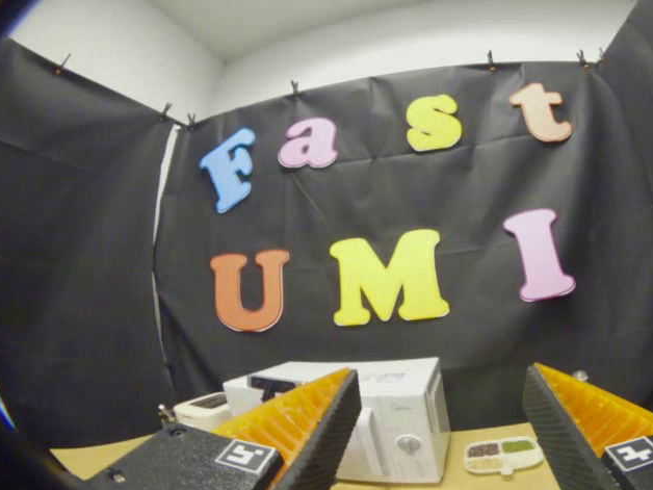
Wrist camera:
Q1. what depth is the point at x=398, y=445 at
1) 36 inches
2) 19 inches
3) 69 inches
A1. 2

Q2. What's the z-distance of the point at x=410, y=76 from the camera?
1) 26 inches
2) 9 inches
3) 45 inches
4) 15 inches
A2. 3

Q3. Measured from the camera, is the point at x=614, y=321 farther than the point at x=581, y=203?
1) Yes
2) No
A3. 2

Q4. Pick the nearer of the point at x=355, y=126 and the point at x=412, y=284.
1) the point at x=355, y=126
2) the point at x=412, y=284
A4. 2

Q5. How far from the camera would you say the point at x=196, y=292 is?
1) 21 inches
2) 44 inches
A5. 2

